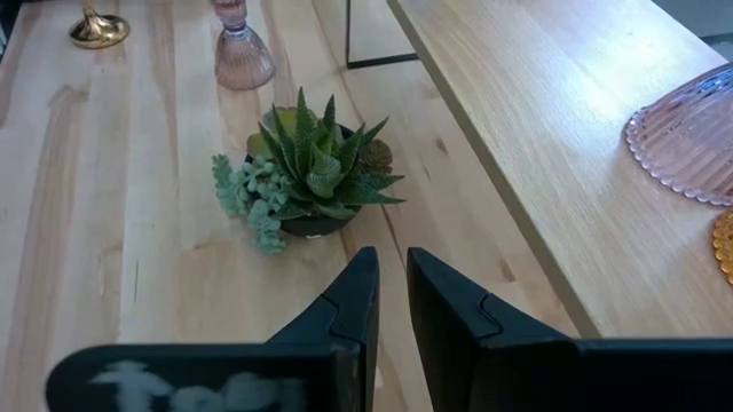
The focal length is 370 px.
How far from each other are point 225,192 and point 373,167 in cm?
14.7

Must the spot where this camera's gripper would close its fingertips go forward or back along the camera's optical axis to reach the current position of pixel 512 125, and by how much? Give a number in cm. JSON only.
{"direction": "forward", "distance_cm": 9.3}

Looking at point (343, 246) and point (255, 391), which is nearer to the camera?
point (255, 391)

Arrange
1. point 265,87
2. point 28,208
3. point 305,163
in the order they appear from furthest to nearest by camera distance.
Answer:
point 265,87, point 28,208, point 305,163

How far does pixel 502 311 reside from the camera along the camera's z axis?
0.221 ft

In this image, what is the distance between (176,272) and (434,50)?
256 millimetres

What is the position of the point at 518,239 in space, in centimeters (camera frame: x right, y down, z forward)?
(13.7, 3.3, 33.1)

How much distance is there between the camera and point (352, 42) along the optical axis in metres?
0.476

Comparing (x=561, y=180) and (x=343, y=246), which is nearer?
(x=561, y=180)

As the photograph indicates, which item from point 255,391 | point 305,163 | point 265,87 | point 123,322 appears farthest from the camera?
point 265,87

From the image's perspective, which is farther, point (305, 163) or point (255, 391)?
point (305, 163)

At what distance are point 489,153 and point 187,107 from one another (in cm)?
34.0

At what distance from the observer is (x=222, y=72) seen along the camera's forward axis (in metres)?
0.416

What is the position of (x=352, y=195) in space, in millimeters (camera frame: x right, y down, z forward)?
(-9, -6, 259)

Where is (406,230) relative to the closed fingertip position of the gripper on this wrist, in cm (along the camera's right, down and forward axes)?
(2.6, 0.6, 22.1)

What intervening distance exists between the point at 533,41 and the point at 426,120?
0.168m

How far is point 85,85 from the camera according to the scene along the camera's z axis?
1.349 feet

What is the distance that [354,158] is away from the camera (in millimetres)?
247

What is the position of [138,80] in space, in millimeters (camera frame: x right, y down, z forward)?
(-258, -139, 419)

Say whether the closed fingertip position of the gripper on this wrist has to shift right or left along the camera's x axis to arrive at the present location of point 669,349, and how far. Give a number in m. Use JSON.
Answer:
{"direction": "right", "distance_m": 0.018}

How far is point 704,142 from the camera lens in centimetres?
17.2

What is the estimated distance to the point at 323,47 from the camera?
468 millimetres

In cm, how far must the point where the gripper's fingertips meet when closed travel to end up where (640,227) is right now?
13.2

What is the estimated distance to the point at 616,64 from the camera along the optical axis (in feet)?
0.778

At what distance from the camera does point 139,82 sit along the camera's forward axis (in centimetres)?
41.7

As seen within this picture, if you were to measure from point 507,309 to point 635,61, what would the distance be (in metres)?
0.255

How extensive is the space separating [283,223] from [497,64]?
0.180 m
